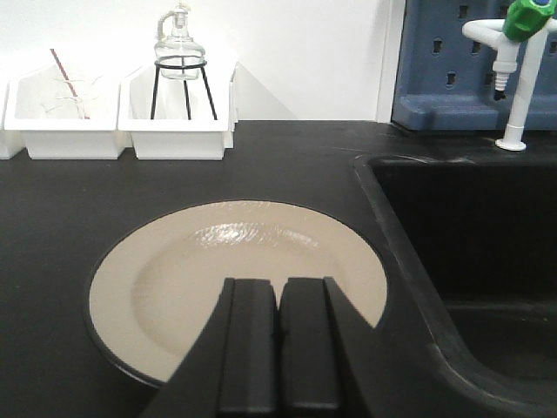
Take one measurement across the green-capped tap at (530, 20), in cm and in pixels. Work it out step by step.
Actual span ≈ 4.2 cm
Endpoints: (505, 20), (546, 20)
Span in pixels = 546 − 505 = 41 px
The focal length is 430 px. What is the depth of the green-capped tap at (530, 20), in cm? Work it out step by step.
Depth = focal length × actual span / span in pixels = 430 × 4.2 / 41 = 44.0 cm
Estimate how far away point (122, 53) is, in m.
0.787
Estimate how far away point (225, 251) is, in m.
0.385
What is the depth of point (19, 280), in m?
0.393
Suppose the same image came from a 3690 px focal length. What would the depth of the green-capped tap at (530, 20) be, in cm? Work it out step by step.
Depth = focal length × actual span / span in pixels = 3690 × 4.2 / 41 = 378.0 cm
